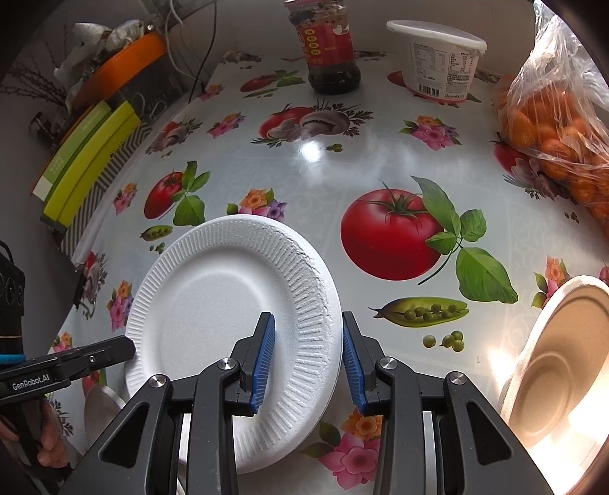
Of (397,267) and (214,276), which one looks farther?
(214,276)

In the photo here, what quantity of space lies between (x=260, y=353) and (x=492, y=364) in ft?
0.426

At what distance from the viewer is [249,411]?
66mm

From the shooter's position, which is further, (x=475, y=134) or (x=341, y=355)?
(x=475, y=134)

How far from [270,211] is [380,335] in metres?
0.118

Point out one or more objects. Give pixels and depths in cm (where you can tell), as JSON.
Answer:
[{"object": "plate", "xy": [213, 305], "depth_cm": 14.8}, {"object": "jar", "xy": [331, 50]}, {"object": "tan bowl", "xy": [556, 366]}]

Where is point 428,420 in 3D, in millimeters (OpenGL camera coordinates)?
(68, -89, -92)

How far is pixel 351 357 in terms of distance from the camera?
0.087 m

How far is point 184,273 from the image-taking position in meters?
0.165

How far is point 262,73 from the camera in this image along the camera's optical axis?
0.332 m

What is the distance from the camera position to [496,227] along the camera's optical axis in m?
0.124

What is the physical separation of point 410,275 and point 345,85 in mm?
238

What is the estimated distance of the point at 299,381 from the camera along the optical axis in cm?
10.1

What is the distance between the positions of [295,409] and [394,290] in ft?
0.277

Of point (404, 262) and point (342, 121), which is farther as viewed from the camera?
point (342, 121)

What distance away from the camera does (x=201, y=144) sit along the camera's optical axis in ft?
0.841

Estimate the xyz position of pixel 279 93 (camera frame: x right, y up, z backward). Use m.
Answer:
(-0.034, 0.231, -0.269)

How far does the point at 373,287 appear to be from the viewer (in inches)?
5.24
